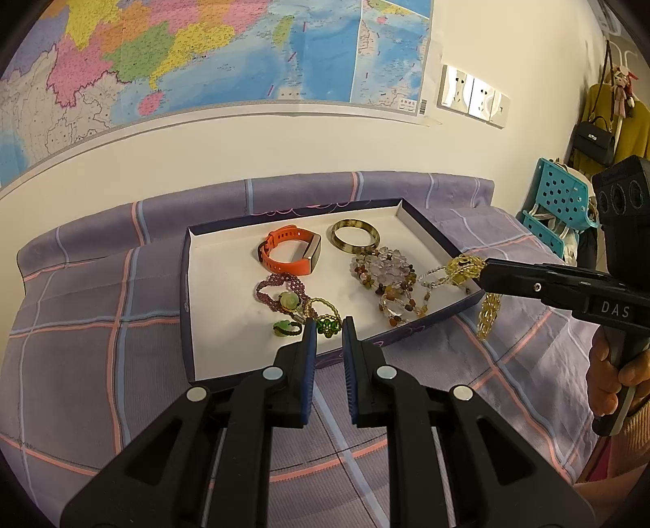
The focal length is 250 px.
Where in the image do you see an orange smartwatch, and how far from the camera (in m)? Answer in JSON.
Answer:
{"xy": [291, 254], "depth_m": 0.276}

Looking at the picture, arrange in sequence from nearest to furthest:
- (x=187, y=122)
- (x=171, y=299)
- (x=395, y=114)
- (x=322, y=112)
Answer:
(x=171, y=299) < (x=187, y=122) < (x=322, y=112) < (x=395, y=114)

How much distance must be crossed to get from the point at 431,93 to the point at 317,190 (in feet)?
0.900

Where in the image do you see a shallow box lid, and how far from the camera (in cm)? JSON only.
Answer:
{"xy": [431, 232], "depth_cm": 31.0}

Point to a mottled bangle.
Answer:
(356, 236)

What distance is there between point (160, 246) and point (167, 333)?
130mm

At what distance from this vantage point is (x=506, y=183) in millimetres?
580

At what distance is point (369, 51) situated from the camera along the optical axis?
263 mm

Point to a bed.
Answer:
[102, 325]

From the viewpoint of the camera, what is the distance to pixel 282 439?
0.455 feet

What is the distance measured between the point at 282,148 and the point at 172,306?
25.1 cm

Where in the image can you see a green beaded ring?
[328,324]

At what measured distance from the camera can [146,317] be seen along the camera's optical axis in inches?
7.51

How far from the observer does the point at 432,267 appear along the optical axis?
290mm

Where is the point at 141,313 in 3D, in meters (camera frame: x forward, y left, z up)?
(0.193, 0.184, -0.051)

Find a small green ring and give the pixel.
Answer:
(287, 328)

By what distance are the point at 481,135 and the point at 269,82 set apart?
46.2 cm

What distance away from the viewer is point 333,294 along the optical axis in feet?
0.795

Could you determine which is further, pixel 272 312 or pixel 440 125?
pixel 440 125

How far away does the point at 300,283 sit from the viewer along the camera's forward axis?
0.242 m

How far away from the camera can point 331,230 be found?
0.315 meters

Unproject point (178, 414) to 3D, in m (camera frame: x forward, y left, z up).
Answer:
(0.054, 0.044, -0.045)

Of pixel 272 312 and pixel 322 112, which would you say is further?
pixel 322 112
